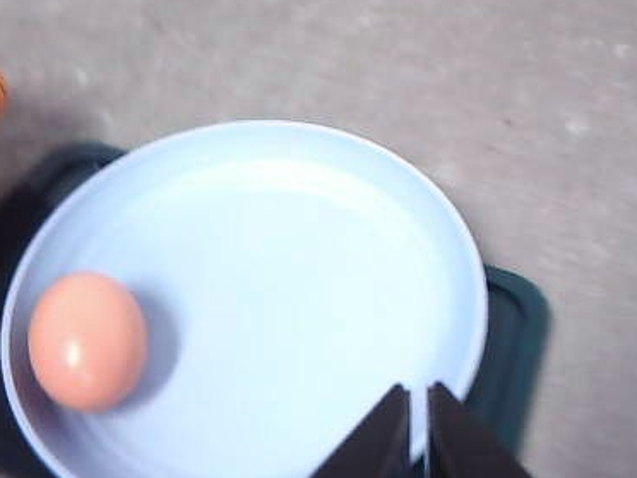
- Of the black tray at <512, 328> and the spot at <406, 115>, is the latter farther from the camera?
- Yes
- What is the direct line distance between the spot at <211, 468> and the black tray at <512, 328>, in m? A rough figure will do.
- The straight-line distance between the spot at <211, 468> and the black tray at <512, 328> is 0.15 m.
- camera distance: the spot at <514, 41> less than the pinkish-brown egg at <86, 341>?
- No
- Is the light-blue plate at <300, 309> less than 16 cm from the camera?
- No
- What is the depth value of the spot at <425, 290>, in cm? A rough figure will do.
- The distance between the lens and the spot at <425, 290> is 35 cm.
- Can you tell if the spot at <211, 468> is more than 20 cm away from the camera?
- Yes
